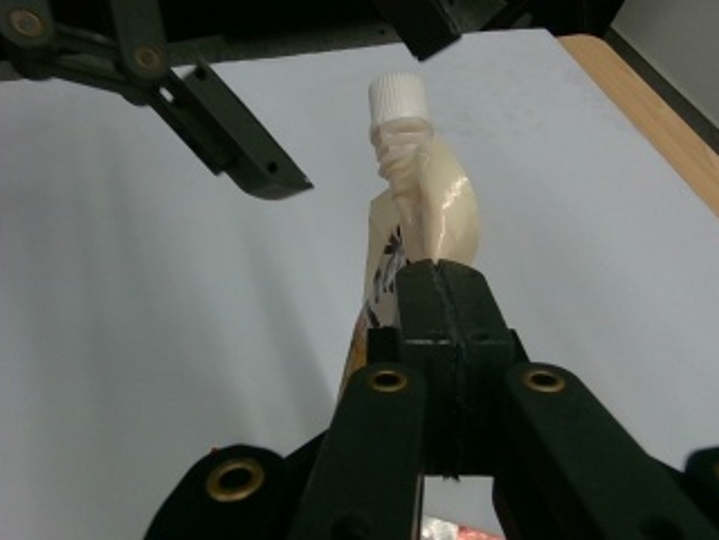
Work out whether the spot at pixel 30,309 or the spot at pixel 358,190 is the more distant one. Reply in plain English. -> Comparing how far the spot at pixel 30,309 and the spot at pixel 358,190 are from the camera, the farther is the spot at pixel 358,190.
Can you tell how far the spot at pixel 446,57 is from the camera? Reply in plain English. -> In camera coordinates, the spot at pixel 446,57 has a depth of 45.5cm.
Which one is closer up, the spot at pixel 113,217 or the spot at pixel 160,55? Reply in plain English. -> Comparing how far the spot at pixel 113,217 and the spot at pixel 160,55 are from the camera, the nearer is the spot at pixel 160,55.
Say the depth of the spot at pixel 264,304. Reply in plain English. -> The spot at pixel 264,304 has a depth from the camera of 29.8cm.
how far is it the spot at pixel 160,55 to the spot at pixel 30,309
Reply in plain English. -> A string stretched from the spot at pixel 160,55 to the spot at pixel 30,309 would measure 22.2cm.
